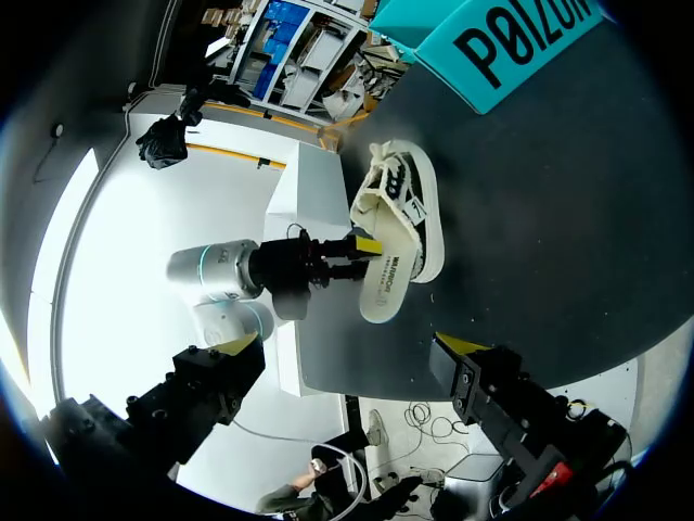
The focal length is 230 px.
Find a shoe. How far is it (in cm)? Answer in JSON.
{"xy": [403, 200], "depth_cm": 30.2}
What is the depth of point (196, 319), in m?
0.311
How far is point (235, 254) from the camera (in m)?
0.306
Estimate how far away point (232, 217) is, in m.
1.617
